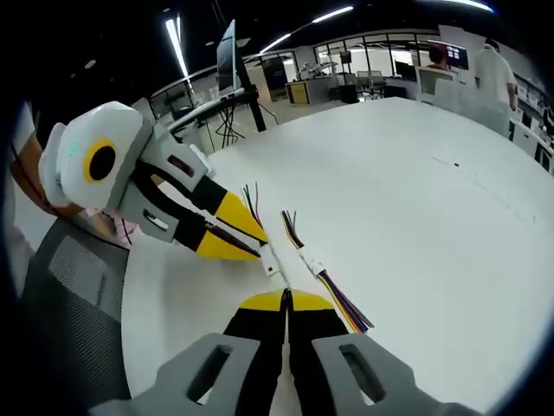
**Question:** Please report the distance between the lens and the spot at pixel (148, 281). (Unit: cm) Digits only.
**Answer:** 19.1

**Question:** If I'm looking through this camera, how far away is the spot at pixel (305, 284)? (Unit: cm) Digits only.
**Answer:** 15.1

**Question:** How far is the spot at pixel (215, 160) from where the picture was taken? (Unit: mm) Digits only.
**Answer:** 451

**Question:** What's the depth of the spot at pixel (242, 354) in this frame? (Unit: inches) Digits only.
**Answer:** 1.8

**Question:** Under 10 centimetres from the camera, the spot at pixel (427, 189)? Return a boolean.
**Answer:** false

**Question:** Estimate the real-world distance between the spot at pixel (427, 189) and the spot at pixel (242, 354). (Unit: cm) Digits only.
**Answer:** 27.0

